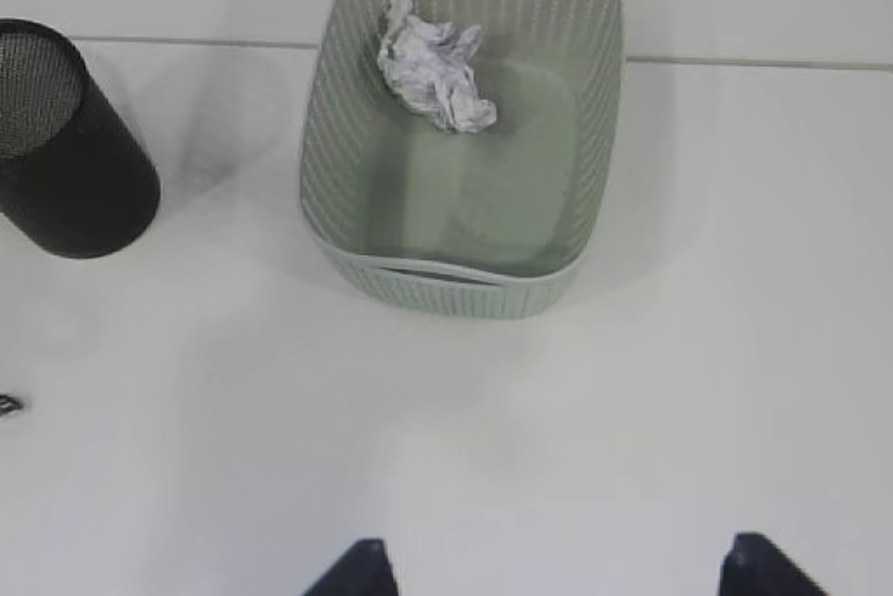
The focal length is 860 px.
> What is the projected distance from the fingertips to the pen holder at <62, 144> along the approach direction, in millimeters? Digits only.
325
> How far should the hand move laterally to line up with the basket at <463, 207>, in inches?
1.9 to the left
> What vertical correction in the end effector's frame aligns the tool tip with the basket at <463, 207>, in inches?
1.8 down
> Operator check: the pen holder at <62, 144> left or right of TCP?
left
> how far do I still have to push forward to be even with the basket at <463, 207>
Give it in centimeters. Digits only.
42.2
